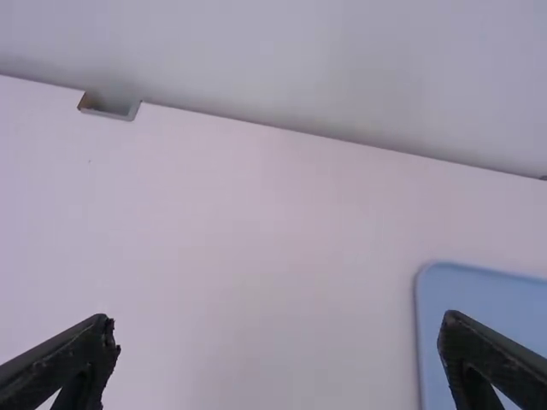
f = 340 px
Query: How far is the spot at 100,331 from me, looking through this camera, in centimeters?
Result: 8.9
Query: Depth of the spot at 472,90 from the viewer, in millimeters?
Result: 352
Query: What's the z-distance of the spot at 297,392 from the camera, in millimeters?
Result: 284
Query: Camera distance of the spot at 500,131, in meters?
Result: 0.395
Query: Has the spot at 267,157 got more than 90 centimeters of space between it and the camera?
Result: no
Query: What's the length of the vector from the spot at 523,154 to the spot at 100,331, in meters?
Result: 0.501
